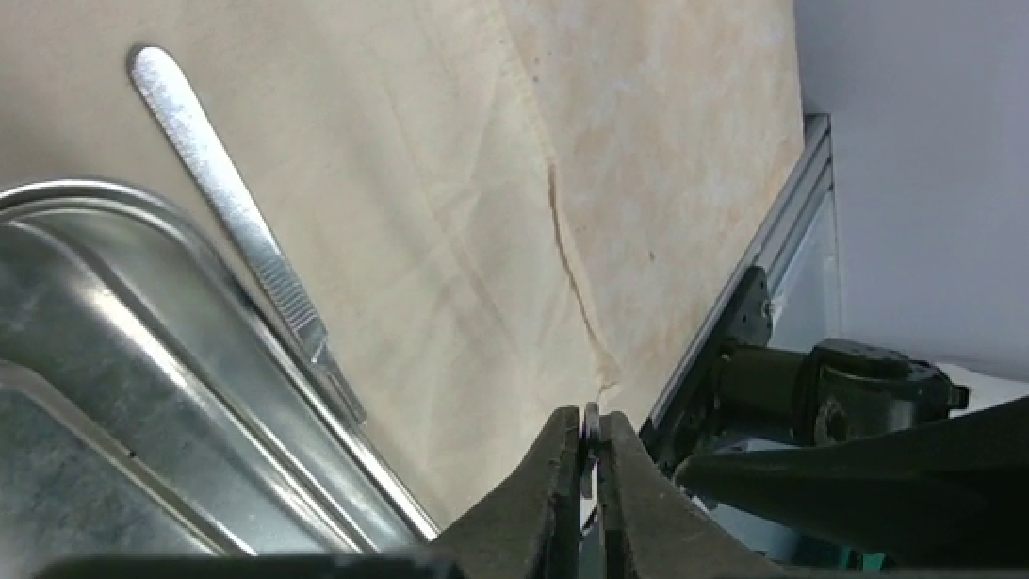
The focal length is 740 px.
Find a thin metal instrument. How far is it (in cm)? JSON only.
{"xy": [159, 80], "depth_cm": 17.5}
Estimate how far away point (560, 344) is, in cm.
34.0
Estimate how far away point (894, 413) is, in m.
0.41
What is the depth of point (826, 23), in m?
0.63
